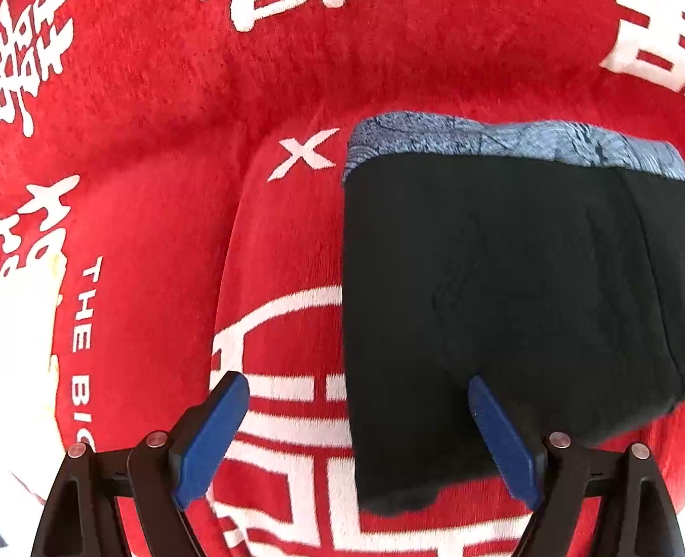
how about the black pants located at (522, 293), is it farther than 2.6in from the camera yes
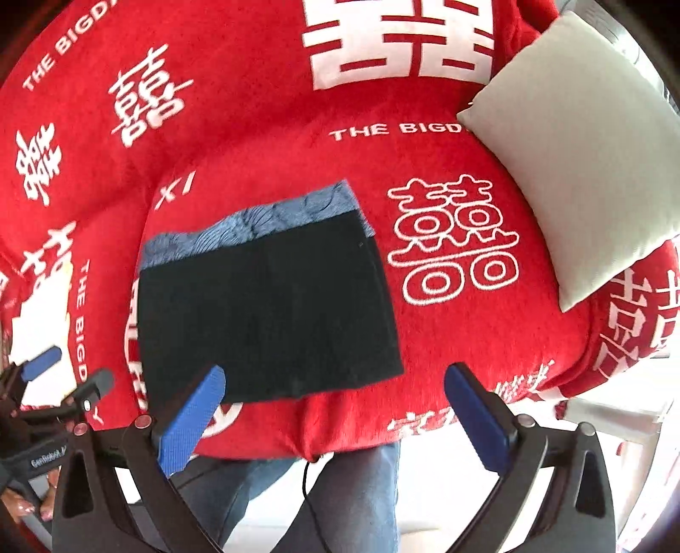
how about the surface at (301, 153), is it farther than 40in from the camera no
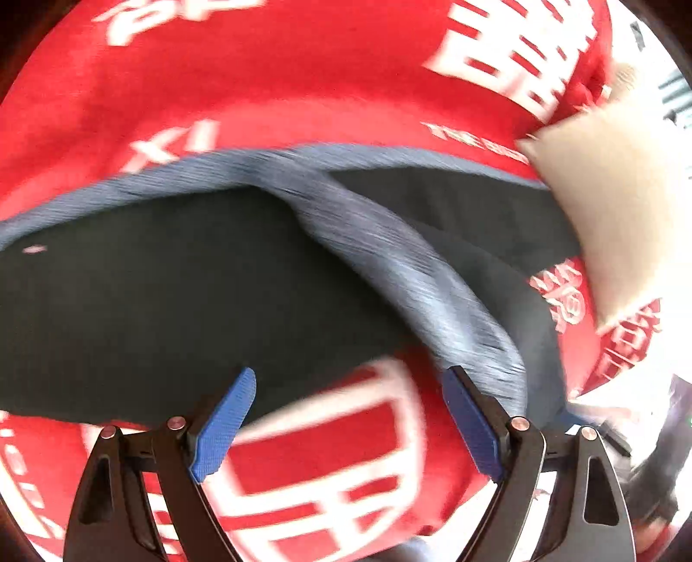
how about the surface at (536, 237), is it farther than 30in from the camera no
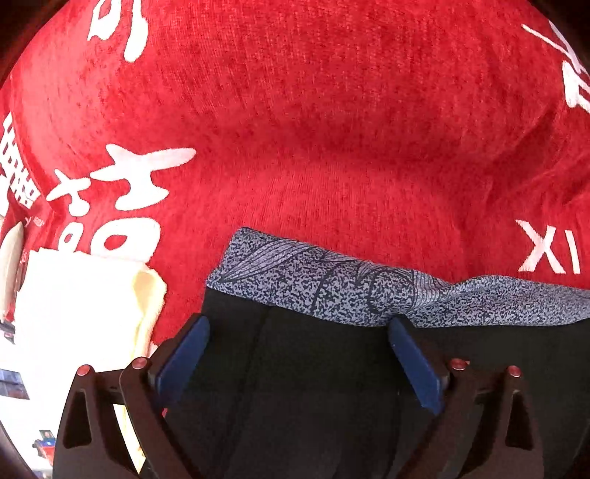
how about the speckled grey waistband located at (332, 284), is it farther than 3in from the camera yes
